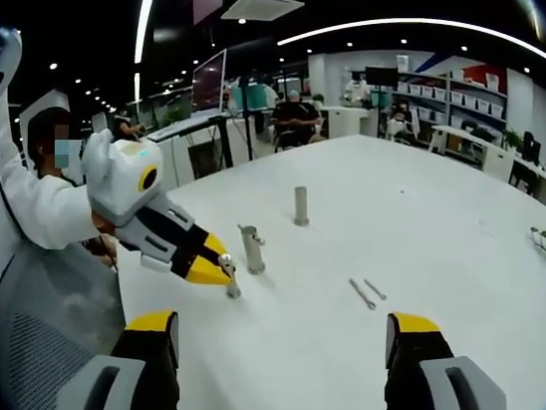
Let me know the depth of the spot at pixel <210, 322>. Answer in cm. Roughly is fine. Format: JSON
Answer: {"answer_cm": 20}
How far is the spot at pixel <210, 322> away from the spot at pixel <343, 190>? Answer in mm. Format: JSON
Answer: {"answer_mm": 388}
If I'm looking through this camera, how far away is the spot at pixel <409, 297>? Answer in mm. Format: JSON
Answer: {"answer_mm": 200}
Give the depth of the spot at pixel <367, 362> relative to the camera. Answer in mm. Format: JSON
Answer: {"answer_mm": 145}
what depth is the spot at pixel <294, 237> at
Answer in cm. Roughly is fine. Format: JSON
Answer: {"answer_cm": 33}
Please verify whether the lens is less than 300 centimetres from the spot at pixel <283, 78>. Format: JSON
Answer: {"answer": false}
